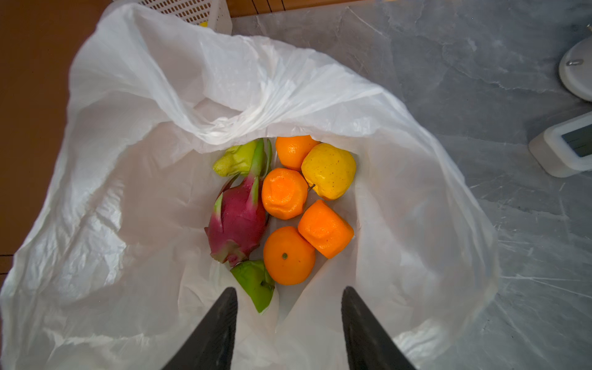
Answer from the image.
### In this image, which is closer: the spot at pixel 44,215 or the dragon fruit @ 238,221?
the spot at pixel 44,215

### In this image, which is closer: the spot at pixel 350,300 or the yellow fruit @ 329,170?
the spot at pixel 350,300

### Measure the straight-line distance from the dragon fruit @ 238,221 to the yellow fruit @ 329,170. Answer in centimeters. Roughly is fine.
14 cm

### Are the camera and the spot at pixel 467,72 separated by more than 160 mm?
yes

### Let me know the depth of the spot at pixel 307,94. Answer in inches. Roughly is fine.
5 in

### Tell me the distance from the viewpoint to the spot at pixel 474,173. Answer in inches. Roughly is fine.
11 in

